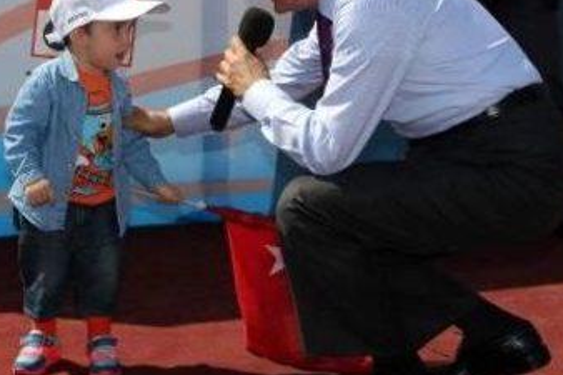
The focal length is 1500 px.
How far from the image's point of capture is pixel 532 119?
3.73 metres

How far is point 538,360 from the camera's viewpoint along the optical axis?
156 inches

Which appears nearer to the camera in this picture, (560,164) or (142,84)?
(560,164)

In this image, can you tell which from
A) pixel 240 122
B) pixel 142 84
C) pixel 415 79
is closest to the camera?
pixel 415 79

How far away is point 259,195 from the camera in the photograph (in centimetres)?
603

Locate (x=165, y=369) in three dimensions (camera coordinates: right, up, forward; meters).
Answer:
(-0.33, -0.52, 4.32)

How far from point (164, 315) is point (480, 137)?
1549mm

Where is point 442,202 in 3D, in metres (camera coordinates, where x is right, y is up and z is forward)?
(0.39, -0.04, 3.68)

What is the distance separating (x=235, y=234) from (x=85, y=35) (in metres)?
0.68

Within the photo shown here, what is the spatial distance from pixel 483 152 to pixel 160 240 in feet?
7.74

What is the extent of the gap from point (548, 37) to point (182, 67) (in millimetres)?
1411

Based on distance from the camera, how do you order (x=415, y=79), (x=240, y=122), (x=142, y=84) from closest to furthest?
(x=415, y=79) → (x=240, y=122) → (x=142, y=84)

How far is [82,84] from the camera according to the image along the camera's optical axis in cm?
413

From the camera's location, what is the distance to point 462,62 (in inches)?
142

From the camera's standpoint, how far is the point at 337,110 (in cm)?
353

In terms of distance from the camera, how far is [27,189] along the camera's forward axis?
12.8 ft

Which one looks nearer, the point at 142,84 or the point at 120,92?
the point at 120,92

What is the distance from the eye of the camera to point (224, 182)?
5965 millimetres

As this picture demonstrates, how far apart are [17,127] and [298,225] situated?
0.87 meters

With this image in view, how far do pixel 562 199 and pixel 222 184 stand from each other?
2366mm

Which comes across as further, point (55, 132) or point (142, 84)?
point (142, 84)

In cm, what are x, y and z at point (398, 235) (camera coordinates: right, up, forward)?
(29, -12, 369)

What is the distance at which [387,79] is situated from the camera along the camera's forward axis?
3508 millimetres
